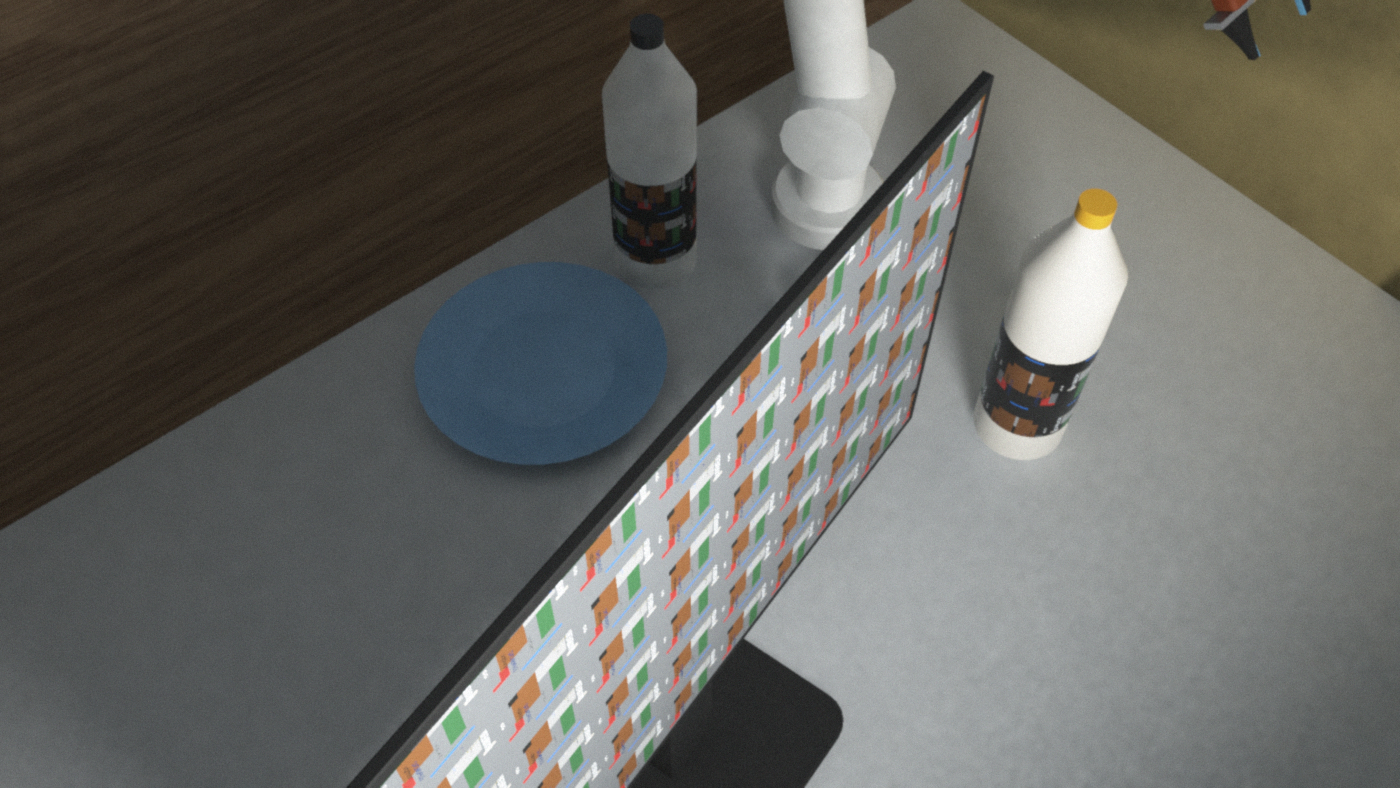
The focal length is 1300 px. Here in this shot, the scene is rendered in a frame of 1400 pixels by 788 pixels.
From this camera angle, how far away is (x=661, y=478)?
65.4cm

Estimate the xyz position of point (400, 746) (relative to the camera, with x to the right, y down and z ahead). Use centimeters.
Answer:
(-12.7, 15.0, 55.4)

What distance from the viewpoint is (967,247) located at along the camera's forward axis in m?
1.41

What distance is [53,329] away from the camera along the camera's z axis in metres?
1.34

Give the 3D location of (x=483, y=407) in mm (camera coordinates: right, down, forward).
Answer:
(-213, 13, 1285)

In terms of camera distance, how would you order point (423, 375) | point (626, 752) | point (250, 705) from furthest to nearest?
point (423, 375)
point (250, 705)
point (626, 752)

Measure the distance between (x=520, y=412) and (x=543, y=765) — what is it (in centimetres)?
59.3

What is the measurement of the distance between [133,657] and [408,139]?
651 mm

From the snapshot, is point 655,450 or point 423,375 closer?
point 655,450

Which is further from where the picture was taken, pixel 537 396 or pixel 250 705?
pixel 537 396

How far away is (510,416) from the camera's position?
127.9cm

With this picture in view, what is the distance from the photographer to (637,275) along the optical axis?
4.479ft

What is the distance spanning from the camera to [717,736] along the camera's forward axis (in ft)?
3.57

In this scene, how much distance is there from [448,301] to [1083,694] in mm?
721

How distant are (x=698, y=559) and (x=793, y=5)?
625mm

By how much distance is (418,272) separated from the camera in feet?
5.43

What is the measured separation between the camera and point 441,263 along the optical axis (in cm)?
167.3

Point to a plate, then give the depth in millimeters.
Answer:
[540,363], 1316 millimeters
